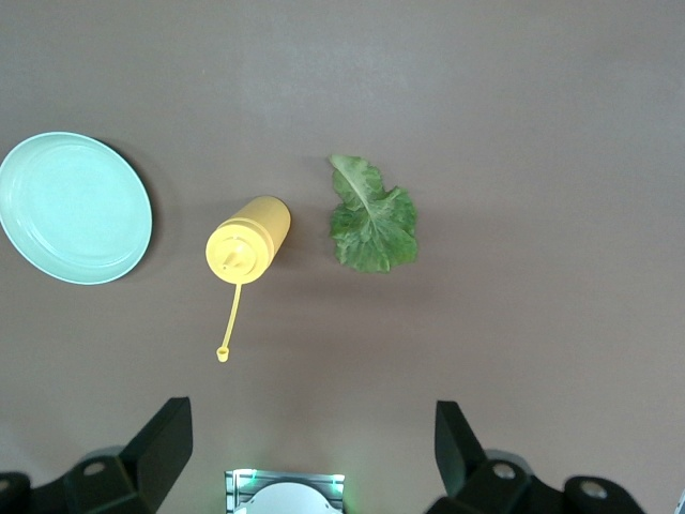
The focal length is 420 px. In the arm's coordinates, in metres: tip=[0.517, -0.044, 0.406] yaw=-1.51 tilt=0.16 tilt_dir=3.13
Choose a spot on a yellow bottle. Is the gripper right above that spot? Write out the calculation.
Yellow bottle: at (241, 248)
Where the gripper would land: (336, 221)
Error right in the picture: about -0.088 m
Error up in the picture: about 0.006 m, ignoring height (the point only appears below the landing spot because of the viewpoint)
Picture right, in the arm's axes = (cos(yaw), sin(yaw)) = (cos(-1.51), sin(-1.51)) = (0.061, -0.998)
Picture up, in the arm's axes = (-sin(yaw), cos(yaw)) = (0.998, 0.061)
Move = error right * picture right + error up * picture up = -0.088 * (0.061, -0.998) + 0.006 * (0.998, 0.061) = (0.001, 0.088) m
Goal = tip + move = (0.517, -0.044) + (0.001, 0.088) = (0.518, 0.044) m
Distance to move = sqrt(0.001^2 + 0.088^2) = 0.088 m
Lined up (within 0.02 m)? 0.088 >= 0.02, so no
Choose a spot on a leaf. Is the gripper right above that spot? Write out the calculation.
Leaf: at (375, 220)
Where the gripper would land: (336, 221)
Error right in the picture: about 0.050 m
Error up in the picture: about 0.004 m
Picture right, in the arm's axes = (cos(yaw), sin(yaw)) = (cos(-1.51), sin(-1.51)) = (0.061, -0.998)
Picture up, in the arm's axes = (-sin(yaw), cos(yaw)) = (0.998, 0.061)
Move = error right * picture right + error up * picture up = 0.050 * (0.061, -0.998) + 0.004 * (0.998, 0.061) = (0.007, -0.050) m
Goal = tip + move = (0.517, -0.044) + (0.007, -0.050) = (0.524, -0.094) m
Distance to move = sqrt(0.007^2 + (-0.050)^2) = 0.050 m
Lined up (within 0.02 m)? 0.050 >= 0.02, so no
